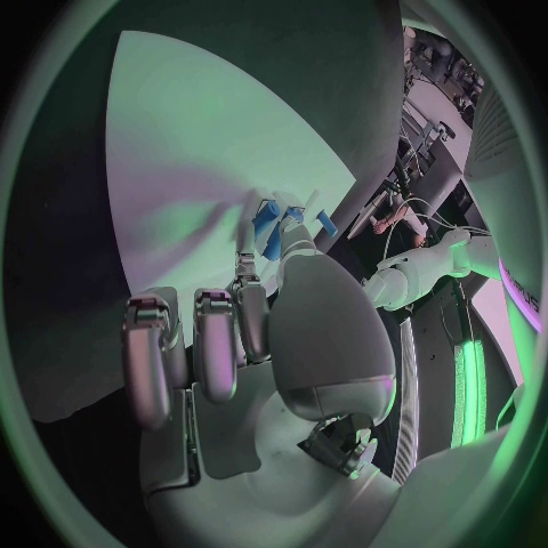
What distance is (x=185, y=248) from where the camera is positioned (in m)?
0.125

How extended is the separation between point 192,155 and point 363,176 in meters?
0.392

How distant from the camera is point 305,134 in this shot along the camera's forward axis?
11.9 cm

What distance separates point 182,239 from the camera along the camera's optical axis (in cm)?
11.6

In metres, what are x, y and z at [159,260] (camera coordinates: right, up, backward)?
(-0.095, 0.008, -0.112)

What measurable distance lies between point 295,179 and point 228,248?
0.320 ft

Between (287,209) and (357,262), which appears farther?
(357,262)

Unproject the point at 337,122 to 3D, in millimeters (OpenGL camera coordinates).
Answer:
(76, 135, -131)

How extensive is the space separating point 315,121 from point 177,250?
0.159 metres

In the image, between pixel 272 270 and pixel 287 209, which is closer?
pixel 287 209

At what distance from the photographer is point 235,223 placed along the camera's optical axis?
150mm

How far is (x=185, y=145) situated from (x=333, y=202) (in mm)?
291

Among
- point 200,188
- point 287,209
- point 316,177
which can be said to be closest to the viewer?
point 200,188

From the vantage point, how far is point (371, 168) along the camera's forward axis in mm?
312

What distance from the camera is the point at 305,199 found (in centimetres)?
20.5

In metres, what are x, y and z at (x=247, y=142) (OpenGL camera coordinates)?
(-0.016, 0.075, -0.094)

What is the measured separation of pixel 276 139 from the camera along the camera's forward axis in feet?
0.352

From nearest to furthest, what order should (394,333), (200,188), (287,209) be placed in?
(200,188) < (287,209) < (394,333)

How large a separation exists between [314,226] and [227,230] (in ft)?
0.671

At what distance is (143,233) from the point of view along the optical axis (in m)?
0.086

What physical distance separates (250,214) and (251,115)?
7.3 centimetres

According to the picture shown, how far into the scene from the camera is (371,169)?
1.046 feet

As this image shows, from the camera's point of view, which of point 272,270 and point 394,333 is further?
point 394,333
